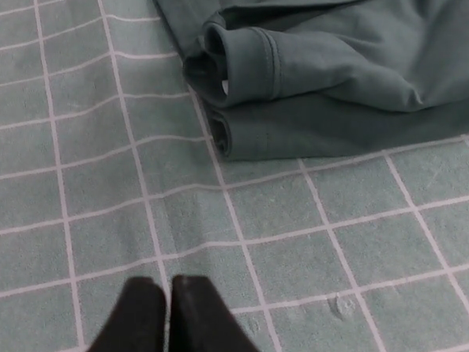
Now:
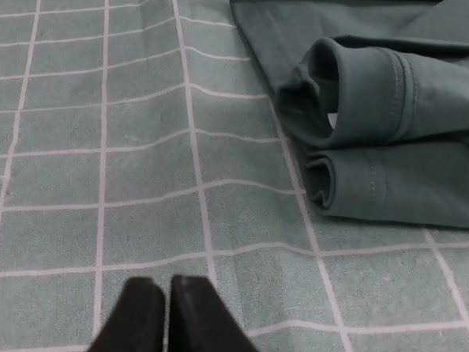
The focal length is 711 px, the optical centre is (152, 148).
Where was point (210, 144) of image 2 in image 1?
[136, 106]
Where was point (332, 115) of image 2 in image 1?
[224, 82]
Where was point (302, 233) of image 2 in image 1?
[211, 173]
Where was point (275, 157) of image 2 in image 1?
[187, 109]
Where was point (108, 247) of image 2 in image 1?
[70, 201]
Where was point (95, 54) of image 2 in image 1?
[29, 25]
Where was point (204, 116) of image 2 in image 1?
[129, 80]
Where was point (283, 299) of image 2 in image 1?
[201, 227]
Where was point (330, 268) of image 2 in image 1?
[233, 197]
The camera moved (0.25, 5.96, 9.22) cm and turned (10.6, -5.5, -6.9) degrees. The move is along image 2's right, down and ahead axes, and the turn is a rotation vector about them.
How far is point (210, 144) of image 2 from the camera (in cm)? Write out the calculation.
Same point in image 1: (136, 106)
Lens distortion: small
Corrected for the turn = (136, 106) rotated by (-10.6, 5.5, 6.9) degrees = (202, 240)
Shift in y = 240 - 144 = 96 px
Pixels from centre = 240 - 148 = 92 px
Depth = (focal length × move down - pixels from centre × move ahead) / shift = (711 × 5.96 - 92 × 9.22) / 96 = (4237.56 - 848.24) / 96 = 3389.32 / 96 = 35.3 cm
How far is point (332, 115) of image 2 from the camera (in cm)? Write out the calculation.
Same point in image 1: (224, 82)
Lens distortion: small
Corrected for the turn = (224, 82) rotated by (-10.6, 5.5, 6.9) degrees = (294, 227)
Shift in y = 227 - 115 = 112 px
Pixels from centre = 227 - 148 = 79 px
Depth = (focal length × move down - pixels from centre × move ahead) / shift = (711 × 5.96 - 79 × 9.22) / 112 = (4237.56 - 728.38) / 112 = 3509.18 / 112 = 31.3 cm
